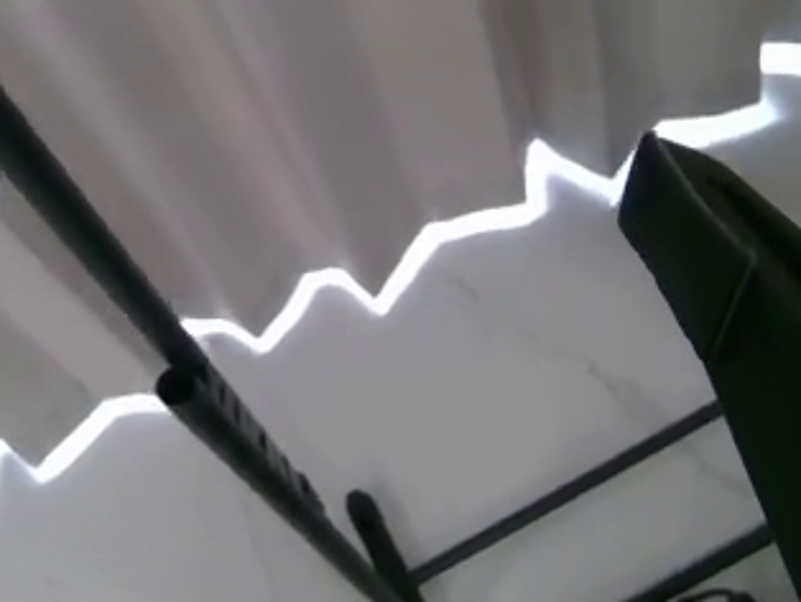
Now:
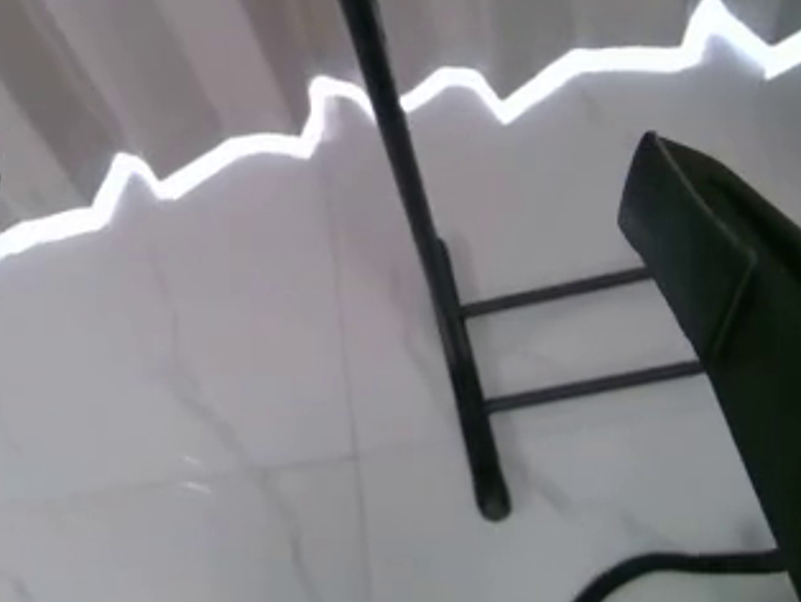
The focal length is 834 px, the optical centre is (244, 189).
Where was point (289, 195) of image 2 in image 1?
[182, 457]
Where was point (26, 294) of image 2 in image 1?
out of view
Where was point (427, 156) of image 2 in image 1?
[314, 375]
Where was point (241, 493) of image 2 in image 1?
out of view
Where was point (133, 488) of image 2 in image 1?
out of view
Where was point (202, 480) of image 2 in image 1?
out of view
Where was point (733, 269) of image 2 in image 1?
on the gripper
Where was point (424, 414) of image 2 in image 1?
out of view
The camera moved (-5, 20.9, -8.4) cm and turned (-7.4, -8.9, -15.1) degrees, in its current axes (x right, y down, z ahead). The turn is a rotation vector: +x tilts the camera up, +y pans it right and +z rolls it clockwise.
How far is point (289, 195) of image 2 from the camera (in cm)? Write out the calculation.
Same point in image 1: (182, 457)
Lens distortion: small
Corrected for the turn = (182, 457) rotated by (7.4, 8.9, 15.1) degrees = (259, 335)
Disparity in y = 335 - 195 = 140 px
Pixels from centre = 335 - 189 = 146 px
Depth = (focal length × move down - pixels from centre × move ahead) / disparity = (834 × 20.9 - 146 × (-8.4)) / 140 = (17430.6 - (-1226.4)) / 140 = 18657 / 140 = 133.3 cm
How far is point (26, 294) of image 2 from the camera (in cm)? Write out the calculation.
Same point in image 1: out of view, so can't triangulate
Depth by eye ≈ 134.9 cm
